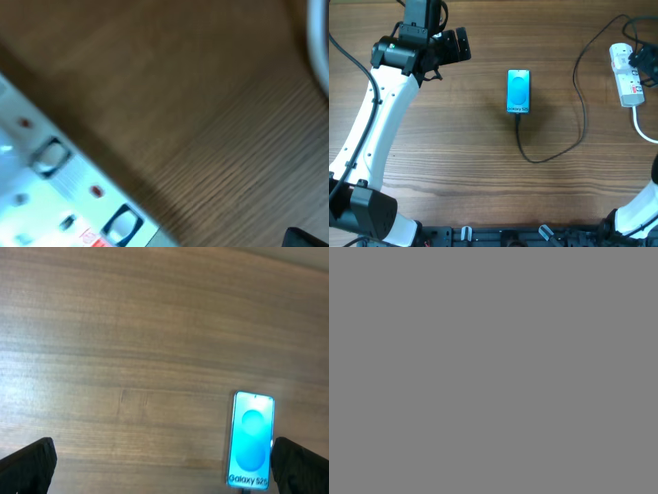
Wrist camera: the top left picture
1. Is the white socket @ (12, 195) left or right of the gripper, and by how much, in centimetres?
left by 6.0
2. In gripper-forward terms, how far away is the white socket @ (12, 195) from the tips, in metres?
0.063
